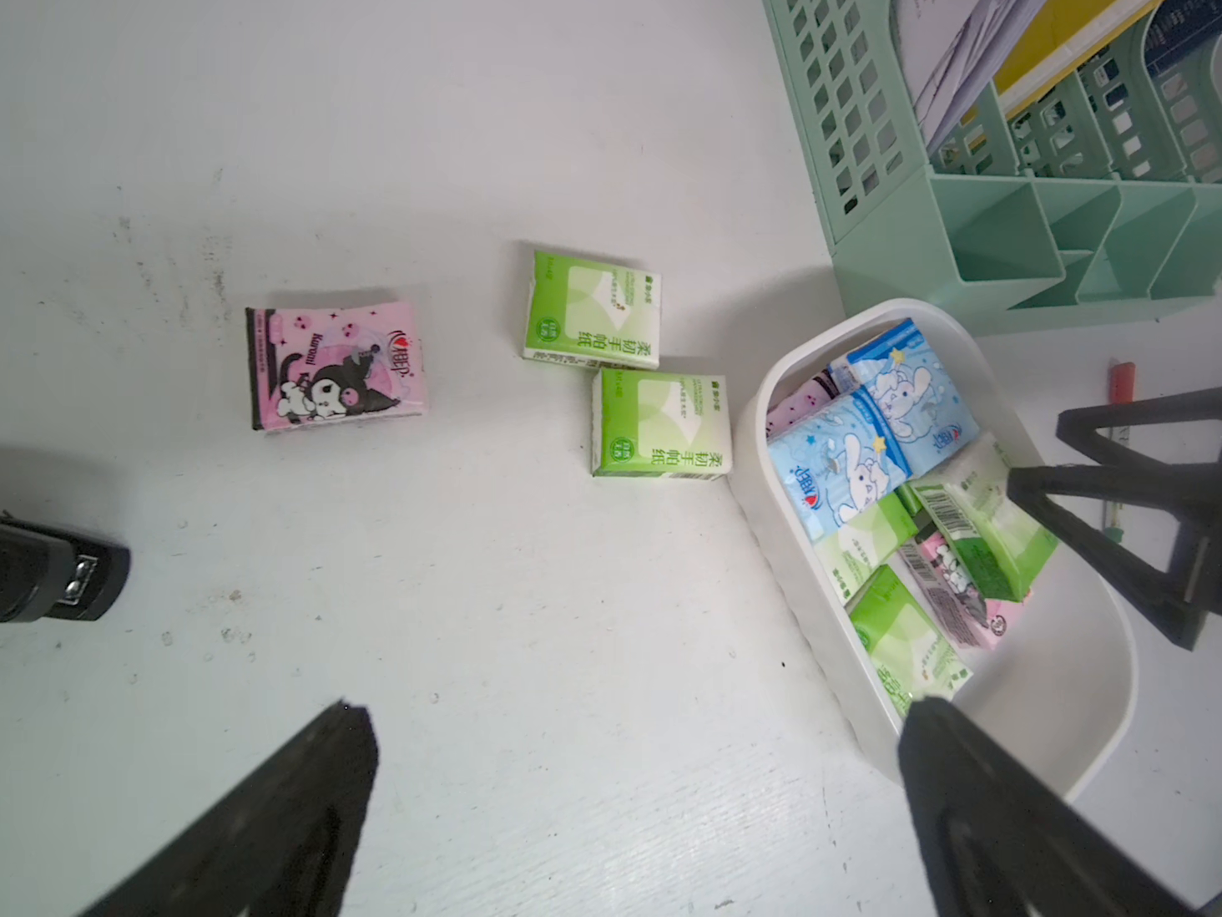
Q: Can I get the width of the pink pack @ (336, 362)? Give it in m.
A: ~0.050 m
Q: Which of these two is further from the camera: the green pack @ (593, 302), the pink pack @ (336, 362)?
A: the green pack
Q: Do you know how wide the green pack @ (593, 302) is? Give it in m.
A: ~0.070 m
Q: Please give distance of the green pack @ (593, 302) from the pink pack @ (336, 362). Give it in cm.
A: ~12.8 cm
